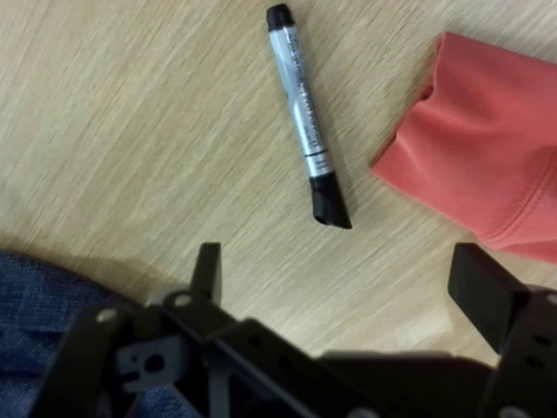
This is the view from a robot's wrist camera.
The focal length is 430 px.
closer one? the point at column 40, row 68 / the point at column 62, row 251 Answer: The point at column 40, row 68
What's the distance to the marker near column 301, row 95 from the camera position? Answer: 24.4 centimeters
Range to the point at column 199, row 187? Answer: 28.6 centimeters
